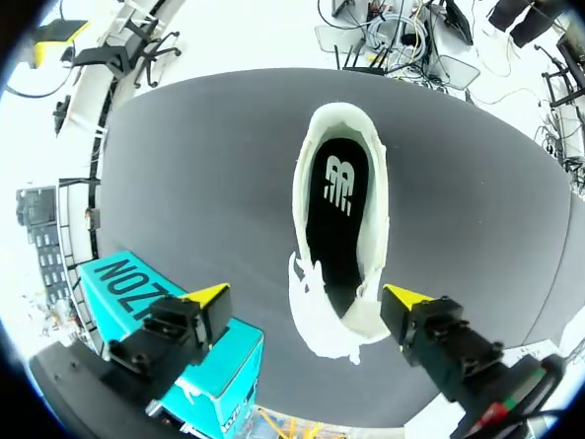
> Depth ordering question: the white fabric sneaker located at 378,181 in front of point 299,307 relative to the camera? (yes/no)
Yes
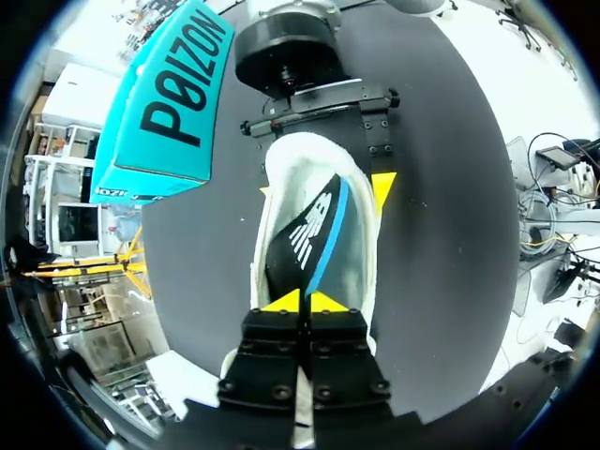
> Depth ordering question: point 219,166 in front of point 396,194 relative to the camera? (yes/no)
No
